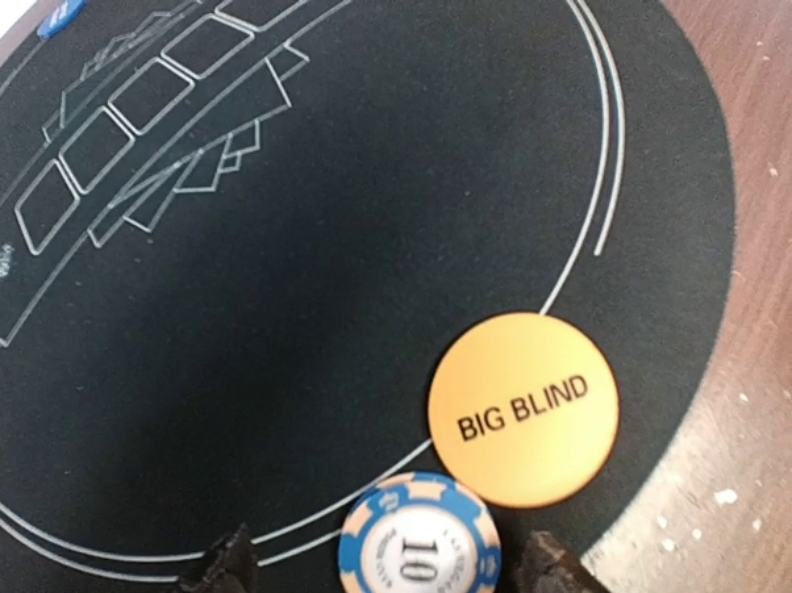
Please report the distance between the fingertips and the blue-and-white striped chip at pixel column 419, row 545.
0.8 cm
